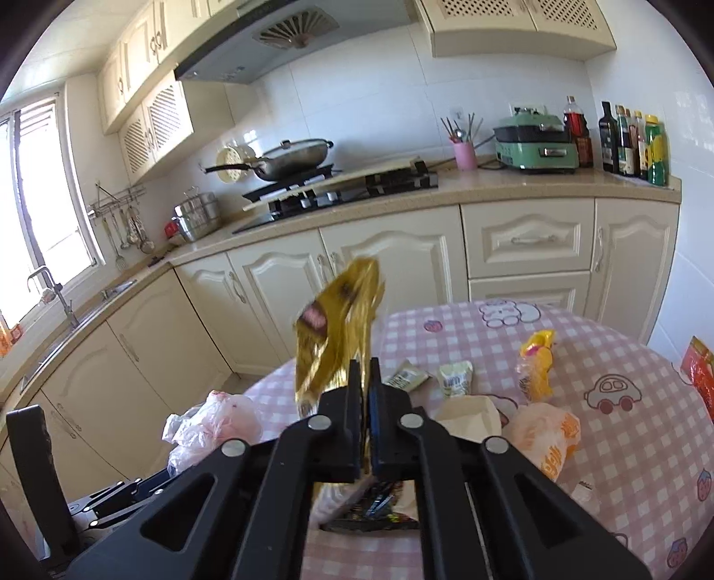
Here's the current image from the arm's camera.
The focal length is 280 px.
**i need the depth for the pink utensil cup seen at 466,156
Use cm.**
89.0 centimetres.

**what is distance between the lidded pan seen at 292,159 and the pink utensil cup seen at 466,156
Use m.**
0.655 metres.

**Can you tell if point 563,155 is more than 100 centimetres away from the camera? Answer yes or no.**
No.

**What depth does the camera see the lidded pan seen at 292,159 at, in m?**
0.904 metres.

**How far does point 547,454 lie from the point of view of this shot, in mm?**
122 millimetres.

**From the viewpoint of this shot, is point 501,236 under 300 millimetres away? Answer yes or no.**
No.

